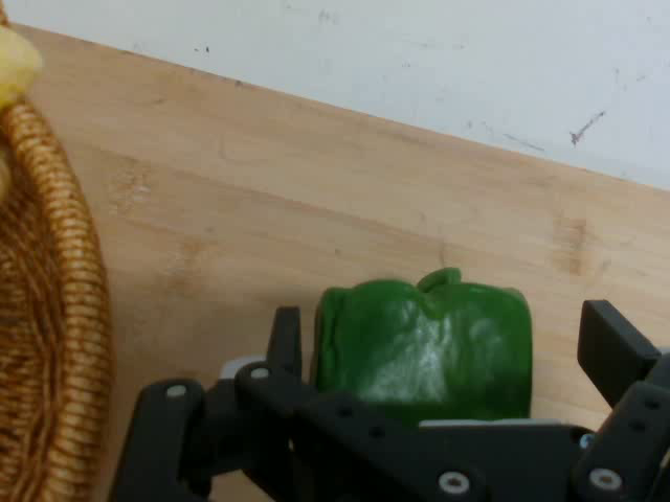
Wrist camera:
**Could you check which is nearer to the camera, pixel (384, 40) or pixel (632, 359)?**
Pixel (632, 359) is nearer the lens.

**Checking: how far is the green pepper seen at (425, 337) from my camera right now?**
Maybe 17.1 centimetres.

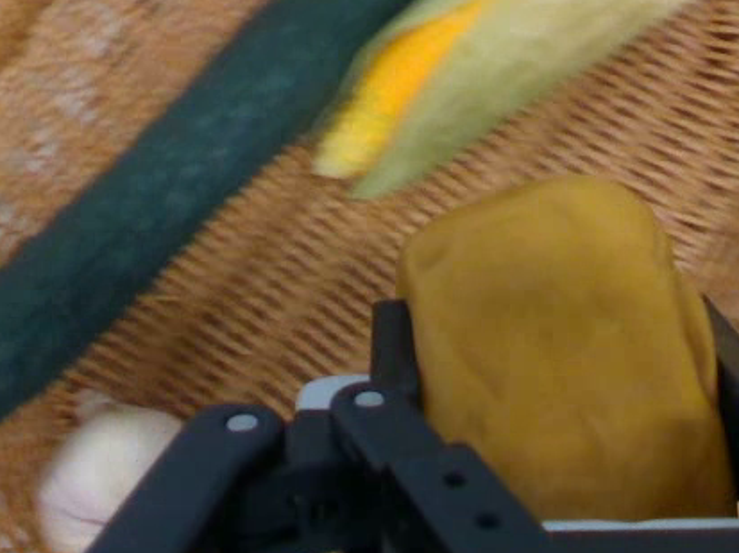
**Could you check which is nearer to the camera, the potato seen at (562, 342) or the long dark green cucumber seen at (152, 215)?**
The potato is nearer the lens.

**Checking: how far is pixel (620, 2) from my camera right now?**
Maybe 30.2 centimetres.

